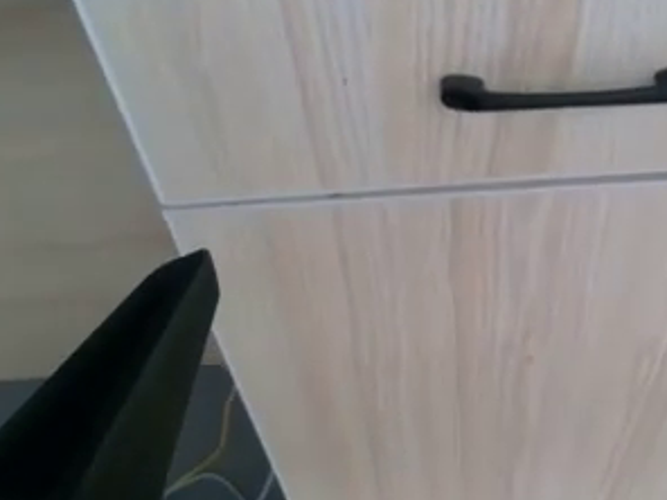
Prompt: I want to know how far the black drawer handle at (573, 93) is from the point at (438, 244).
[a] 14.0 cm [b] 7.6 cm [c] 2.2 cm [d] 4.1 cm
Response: [a]

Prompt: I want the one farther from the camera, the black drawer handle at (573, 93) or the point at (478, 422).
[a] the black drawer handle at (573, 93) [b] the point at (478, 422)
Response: [b]

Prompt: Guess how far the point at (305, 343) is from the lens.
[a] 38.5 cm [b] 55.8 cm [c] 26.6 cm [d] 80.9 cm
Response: [b]

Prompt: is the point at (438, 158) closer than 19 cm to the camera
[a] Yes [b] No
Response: [b]

